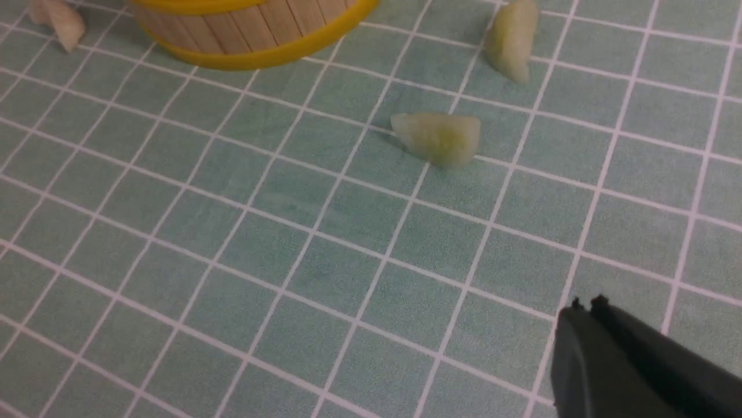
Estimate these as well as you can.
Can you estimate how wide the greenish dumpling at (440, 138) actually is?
About 3.1cm, judging by the image.
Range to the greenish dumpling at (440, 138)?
That's 30.2cm.
